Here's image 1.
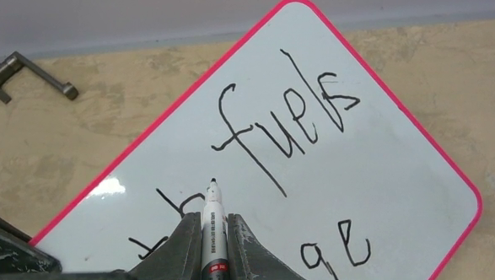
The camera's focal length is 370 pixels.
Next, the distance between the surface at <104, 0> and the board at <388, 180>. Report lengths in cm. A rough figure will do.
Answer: approximately 53 cm
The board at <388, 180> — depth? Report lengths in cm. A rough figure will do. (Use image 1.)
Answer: approximately 36 cm
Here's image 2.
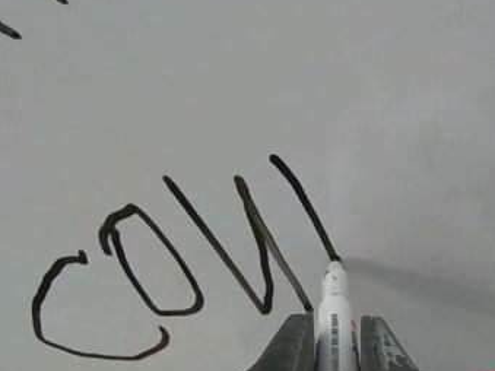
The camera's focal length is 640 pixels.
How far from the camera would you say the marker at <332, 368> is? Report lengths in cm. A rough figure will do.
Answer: approximately 12 cm
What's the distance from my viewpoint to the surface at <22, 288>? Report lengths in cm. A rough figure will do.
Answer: approximately 23 cm
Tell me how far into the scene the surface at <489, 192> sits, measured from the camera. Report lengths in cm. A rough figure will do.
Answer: approximately 18 cm
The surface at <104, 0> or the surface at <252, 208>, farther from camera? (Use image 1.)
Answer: the surface at <104, 0>
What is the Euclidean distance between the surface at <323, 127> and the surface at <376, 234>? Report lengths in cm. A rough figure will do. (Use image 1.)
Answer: approximately 11 cm
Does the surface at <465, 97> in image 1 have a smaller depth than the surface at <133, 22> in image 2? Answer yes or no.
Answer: no
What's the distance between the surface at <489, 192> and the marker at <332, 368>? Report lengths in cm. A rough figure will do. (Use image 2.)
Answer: approximately 9 cm
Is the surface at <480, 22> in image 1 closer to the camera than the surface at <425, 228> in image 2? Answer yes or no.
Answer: no
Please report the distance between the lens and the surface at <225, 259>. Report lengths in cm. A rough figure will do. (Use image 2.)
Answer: approximately 21 cm
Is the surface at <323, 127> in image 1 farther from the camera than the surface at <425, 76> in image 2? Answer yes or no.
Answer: yes
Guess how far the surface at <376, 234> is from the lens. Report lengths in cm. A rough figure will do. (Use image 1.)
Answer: approximately 35 cm
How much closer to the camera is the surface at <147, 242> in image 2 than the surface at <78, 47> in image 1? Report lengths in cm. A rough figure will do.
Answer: 48 cm
